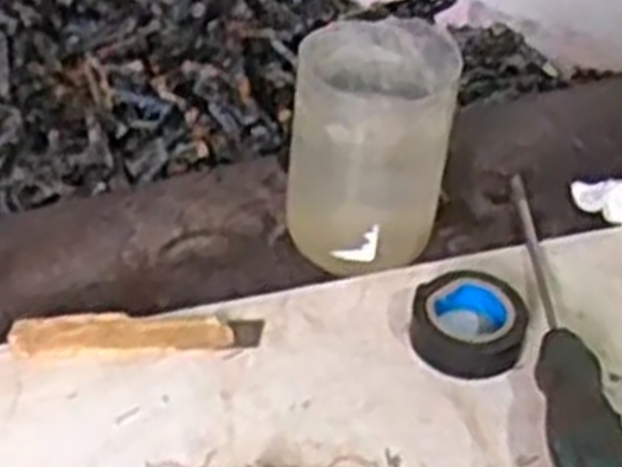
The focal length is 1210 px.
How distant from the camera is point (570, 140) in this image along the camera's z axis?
682 mm

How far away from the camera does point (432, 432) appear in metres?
0.502

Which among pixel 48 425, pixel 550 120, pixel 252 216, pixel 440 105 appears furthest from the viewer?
pixel 550 120

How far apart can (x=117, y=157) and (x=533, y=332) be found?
765mm

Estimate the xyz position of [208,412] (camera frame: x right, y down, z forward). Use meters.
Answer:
(-0.042, 0.074, 0.499)

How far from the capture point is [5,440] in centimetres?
47.7

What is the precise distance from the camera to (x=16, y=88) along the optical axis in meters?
1.354

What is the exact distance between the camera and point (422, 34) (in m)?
0.568

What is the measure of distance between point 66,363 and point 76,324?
2.1 centimetres

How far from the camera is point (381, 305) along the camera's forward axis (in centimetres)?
55.8

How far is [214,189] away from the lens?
63.3cm

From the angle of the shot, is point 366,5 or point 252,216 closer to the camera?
point 252,216

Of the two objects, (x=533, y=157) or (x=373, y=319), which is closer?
(x=373, y=319)

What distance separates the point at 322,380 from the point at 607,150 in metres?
0.251

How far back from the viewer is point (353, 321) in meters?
0.549

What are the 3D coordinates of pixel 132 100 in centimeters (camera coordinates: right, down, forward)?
(-19.3, -14.4, 131.4)

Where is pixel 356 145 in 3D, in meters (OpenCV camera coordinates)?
(0.020, -0.039, 0.538)

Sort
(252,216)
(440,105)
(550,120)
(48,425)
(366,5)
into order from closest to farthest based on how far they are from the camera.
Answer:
(48,425), (440,105), (252,216), (550,120), (366,5)

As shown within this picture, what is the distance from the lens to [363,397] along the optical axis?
515 mm

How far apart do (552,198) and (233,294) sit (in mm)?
187

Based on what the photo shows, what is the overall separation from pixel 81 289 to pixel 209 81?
2.584 ft

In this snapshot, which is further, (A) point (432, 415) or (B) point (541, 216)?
(B) point (541, 216)
